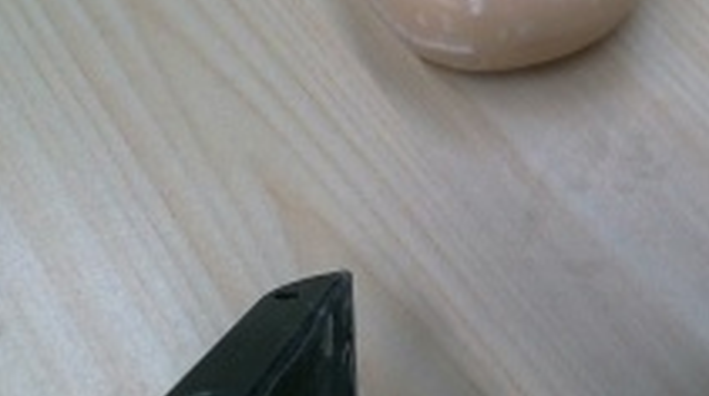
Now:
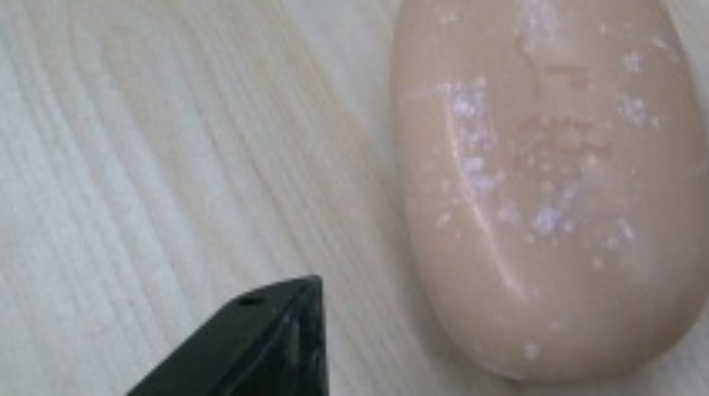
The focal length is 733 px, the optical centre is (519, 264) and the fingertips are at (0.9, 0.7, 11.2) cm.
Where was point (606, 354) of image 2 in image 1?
out of view
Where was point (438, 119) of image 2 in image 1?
out of view
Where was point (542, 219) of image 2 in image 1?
out of view
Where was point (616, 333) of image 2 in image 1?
out of view
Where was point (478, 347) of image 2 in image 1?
[422, 17]
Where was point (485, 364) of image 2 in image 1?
[431, 42]
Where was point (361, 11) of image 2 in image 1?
out of view
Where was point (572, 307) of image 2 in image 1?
out of view
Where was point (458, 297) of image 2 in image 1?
out of view
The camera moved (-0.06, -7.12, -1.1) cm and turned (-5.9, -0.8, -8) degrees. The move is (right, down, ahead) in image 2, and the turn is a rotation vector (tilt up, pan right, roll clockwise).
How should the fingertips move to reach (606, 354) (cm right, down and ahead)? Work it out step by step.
In image 1: out of view, so can't triangulate
Depth by eye ≈ 12.8 cm
Right of the camera = (x - centre x) × depth / focal length = (606 - 519) × 12.8 / 733 = 1.5 cm
Down from the camera = (y - centre y) × depth / focal length = (354 - 264) × 12.8 / 733 = 1.6 cm
Offset = (right, down, depth) - fingertips = (1.5, 1.6, 12.8) - (0.9, 0.7, 11.2) = (0.6, 0.9, 1.6) cm
Between the fingers? maybe
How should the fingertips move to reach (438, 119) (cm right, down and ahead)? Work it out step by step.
In image 1: out of view, so can't triangulate
Depth by eye ≈ 13.1 cm
Right of the camera = (x - centre x) × depth / focal length = (438 - 519) × 13.1 / 733 = -1.4 cm
Down from the camera = (y - centre y) × depth / focal length = (119 - 264) × 13.1 / 733 = -2.6 cm
Offset = (right, down, depth) - fingertips = (-1.4, -2.6, 13.1) - (0.9, 0.7, 11.2) = (-2.3, -3.3, 1.9) cm
Between the fingers? no
